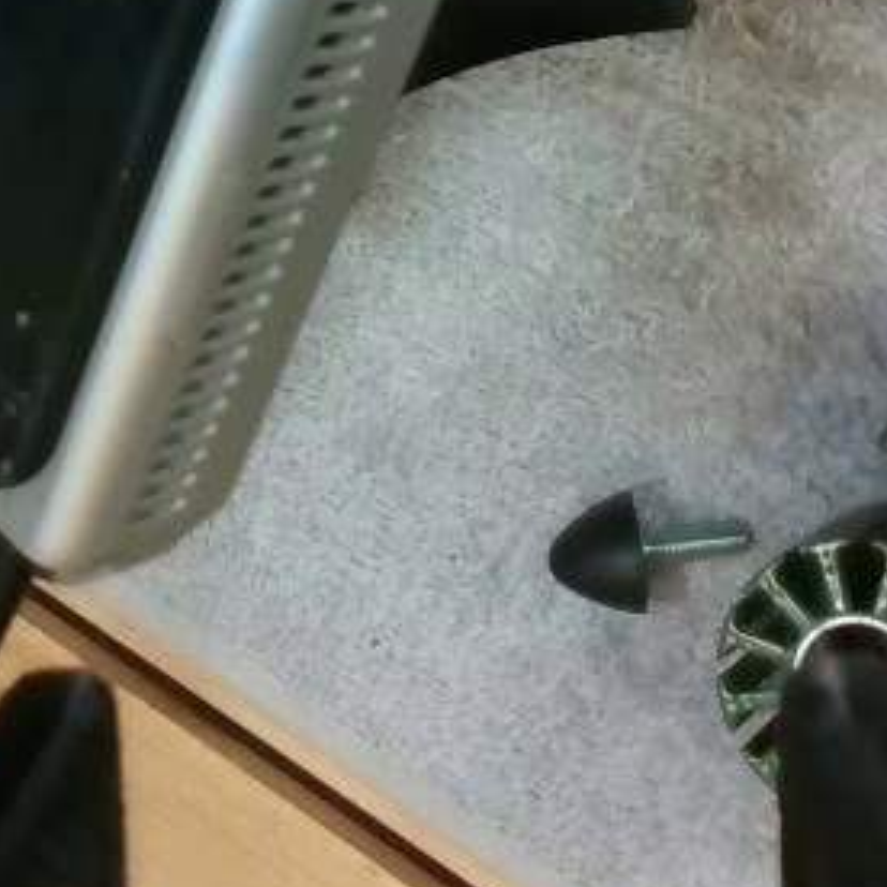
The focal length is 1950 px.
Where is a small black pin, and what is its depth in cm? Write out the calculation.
Pixel: (615, 551)
Endpoints: (616, 494), (665, 573)
Span in the image = sqrt((665 - 616)**2 + (573 - 494)**2) = 93 px
True span ~ 1.5 cm
Distance = focal length * true span / span in the image = 1950 * 1.5 / 93 = 31.5 cm
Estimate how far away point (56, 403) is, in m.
0.172
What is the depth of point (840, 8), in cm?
30.6
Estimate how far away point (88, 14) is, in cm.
16.1
